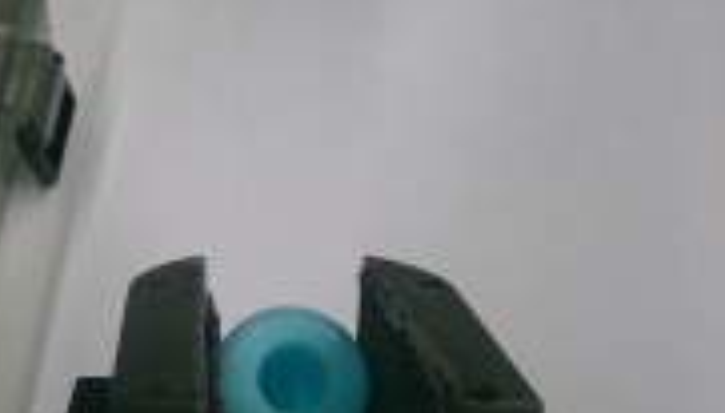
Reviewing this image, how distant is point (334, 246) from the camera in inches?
9.29

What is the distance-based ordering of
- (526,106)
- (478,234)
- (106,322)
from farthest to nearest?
1. (526,106)
2. (478,234)
3. (106,322)

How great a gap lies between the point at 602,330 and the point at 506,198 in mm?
44

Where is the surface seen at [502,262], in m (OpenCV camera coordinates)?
(0.037, 0.016, 0.246)

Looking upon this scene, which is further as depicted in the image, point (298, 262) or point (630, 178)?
point (630, 178)

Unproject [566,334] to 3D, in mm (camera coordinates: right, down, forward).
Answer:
(53, 34, 241)

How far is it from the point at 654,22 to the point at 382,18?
0.09m

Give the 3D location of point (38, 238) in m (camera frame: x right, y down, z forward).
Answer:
(-0.085, 0.008, 0.218)

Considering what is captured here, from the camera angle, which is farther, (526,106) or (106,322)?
(526,106)

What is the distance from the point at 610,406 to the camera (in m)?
0.23

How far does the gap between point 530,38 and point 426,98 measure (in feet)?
0.14

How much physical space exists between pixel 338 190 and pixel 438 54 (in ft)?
0.19

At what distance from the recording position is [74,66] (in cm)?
24.4

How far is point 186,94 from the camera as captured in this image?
24.7cm

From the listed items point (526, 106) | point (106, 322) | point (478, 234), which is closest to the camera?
point (106, 322)

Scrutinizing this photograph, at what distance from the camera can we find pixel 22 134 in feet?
0.66

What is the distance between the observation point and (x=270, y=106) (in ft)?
0.82

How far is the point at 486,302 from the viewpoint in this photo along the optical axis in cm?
23.9

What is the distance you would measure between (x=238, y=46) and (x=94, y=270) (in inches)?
3.23

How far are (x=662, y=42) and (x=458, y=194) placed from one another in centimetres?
9.0

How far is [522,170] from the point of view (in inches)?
10.27

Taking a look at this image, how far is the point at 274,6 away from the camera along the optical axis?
0.27m
